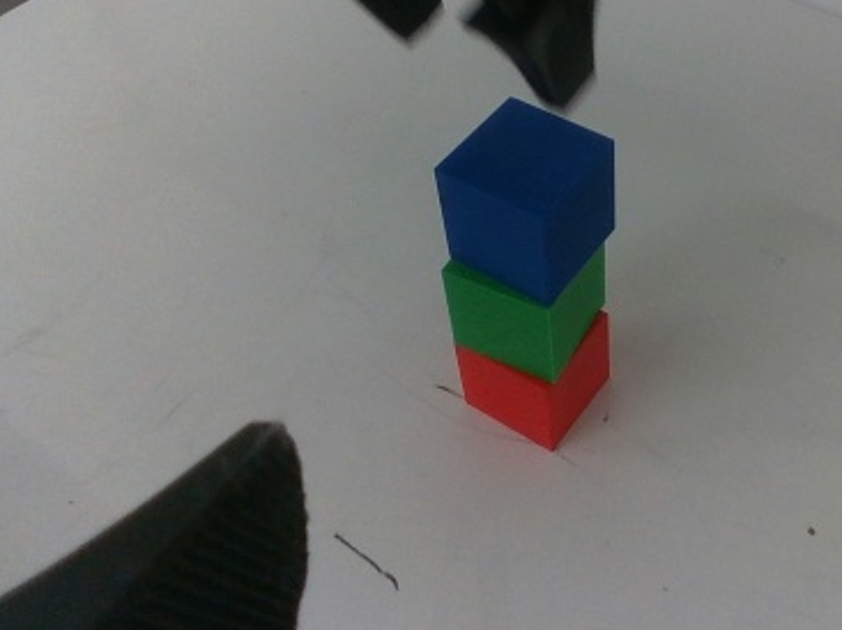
hand lateral shift for the green cube @ (523, 332)	2.6 centimeters left.
left/right shift for the blue cube @ (527, 201)	2.2 centimeters left.
range to the blue cube @ (527, 201)	37.3 centimeters.
